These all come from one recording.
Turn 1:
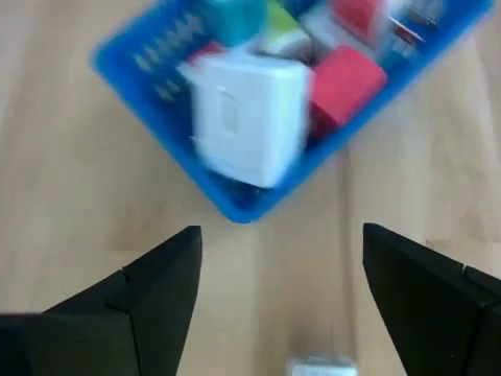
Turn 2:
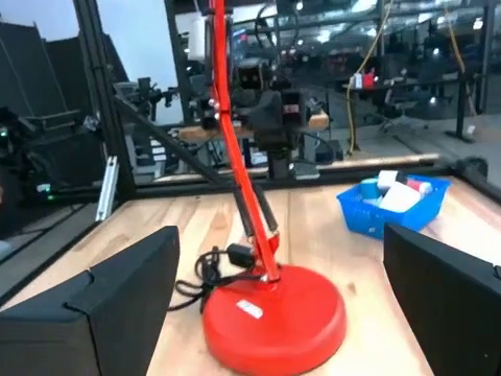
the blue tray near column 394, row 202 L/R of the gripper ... Right
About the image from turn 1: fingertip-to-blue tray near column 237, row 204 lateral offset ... Left 1.8 centimeters
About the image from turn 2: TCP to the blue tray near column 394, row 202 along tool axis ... 34.6 centimeters
